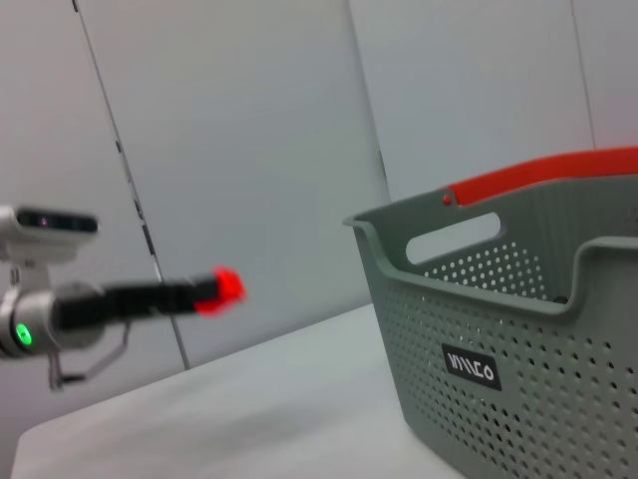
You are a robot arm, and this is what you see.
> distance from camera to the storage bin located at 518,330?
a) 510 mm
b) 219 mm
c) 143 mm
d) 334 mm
d) 334 mm
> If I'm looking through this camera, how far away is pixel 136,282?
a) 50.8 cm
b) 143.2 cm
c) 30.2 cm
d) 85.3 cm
d) 85.3 cm
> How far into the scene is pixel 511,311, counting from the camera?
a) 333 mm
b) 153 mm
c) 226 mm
a) 333 mm
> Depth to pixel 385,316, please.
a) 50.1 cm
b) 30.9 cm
a) 50.1 cm
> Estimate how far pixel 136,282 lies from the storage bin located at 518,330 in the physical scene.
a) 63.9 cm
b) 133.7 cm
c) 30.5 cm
a) 63.9 cm
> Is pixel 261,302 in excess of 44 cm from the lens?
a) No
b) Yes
b) Yes
